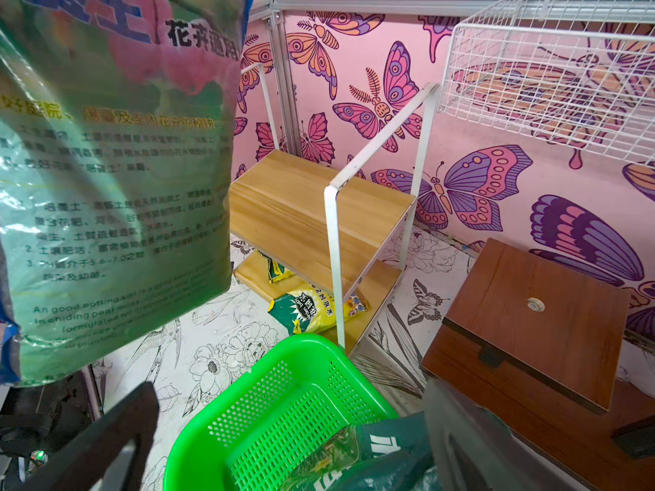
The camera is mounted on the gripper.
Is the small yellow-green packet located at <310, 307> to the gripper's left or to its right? Right
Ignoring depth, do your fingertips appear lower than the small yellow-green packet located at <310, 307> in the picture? Yep
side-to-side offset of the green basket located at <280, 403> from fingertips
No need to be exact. 2 cm to the left
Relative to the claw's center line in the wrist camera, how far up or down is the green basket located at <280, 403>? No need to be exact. 33 cm down
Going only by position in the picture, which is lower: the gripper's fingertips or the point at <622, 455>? The point at <622, 455>
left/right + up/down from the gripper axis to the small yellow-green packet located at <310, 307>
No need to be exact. 3 cm to the right / 22 cm down
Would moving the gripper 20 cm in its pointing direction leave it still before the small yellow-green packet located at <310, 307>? Yep
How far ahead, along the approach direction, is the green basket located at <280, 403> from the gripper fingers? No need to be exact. Approximately 23 cm
